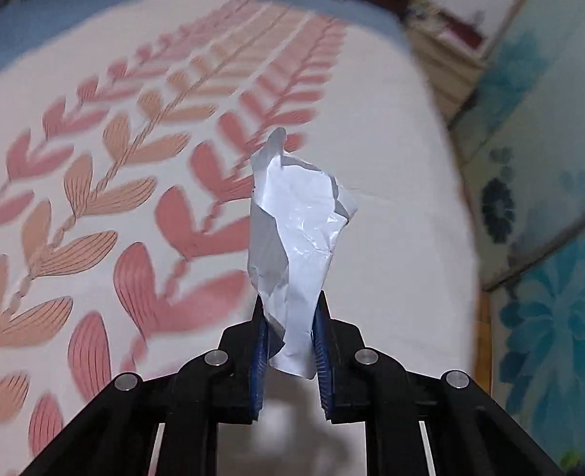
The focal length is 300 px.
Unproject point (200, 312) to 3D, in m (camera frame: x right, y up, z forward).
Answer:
(-0.060, -0.049, 0.185)

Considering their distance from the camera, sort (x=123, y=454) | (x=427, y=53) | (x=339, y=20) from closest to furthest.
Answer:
1. (x=123, y=454)
2. (x=339, y=20)
3. (x=427, y=53)

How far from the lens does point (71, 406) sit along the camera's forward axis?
0.117 meters

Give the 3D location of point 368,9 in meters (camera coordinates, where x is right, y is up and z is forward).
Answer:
(0.383, 1.135, 1.130)

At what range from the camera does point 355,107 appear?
1.335ft

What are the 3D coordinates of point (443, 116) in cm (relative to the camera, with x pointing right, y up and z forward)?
(92.8, 73.9, 155.0)

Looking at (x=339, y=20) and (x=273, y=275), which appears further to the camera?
(x=339, y=20)

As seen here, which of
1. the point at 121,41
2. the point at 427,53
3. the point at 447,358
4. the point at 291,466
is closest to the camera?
the point at 291,466

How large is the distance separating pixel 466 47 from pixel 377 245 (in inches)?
66.75

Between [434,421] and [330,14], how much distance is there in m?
1.143

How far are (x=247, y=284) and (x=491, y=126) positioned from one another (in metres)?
1.591

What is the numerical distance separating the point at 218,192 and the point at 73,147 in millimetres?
184

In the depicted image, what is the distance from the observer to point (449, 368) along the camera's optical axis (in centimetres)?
20.5

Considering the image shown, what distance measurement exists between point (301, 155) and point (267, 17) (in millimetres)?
566

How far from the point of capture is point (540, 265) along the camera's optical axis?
2.467ft

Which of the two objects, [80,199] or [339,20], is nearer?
[80,199]

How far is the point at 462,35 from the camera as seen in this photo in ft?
3.989

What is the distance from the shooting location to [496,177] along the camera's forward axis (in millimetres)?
1095

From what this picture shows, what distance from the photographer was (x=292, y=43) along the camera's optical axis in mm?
533

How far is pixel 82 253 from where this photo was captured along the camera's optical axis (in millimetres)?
186

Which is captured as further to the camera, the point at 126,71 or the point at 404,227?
the point at 126,71

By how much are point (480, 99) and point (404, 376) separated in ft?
6.254

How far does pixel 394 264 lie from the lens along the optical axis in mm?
244
